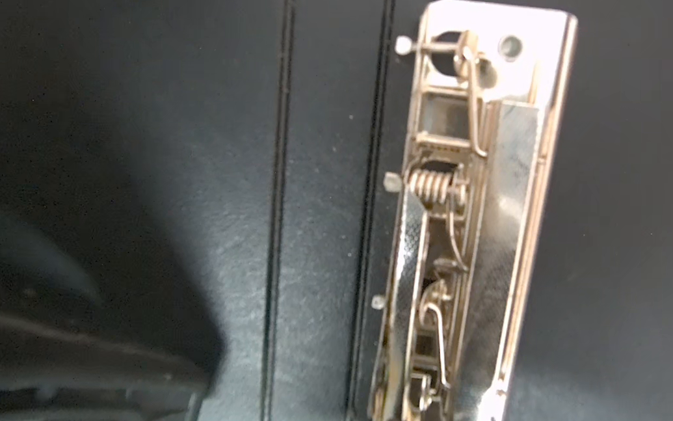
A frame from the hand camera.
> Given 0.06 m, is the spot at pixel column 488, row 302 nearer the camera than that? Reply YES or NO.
NO
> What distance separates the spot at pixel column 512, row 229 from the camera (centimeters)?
8.5 cm, roughly.
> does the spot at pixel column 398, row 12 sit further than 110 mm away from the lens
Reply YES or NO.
NO
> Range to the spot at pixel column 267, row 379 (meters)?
That's 0.107 m.
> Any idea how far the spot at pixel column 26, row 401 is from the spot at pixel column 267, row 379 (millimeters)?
44 mm
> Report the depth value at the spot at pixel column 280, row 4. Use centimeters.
Somewhere near 8.7 cm.
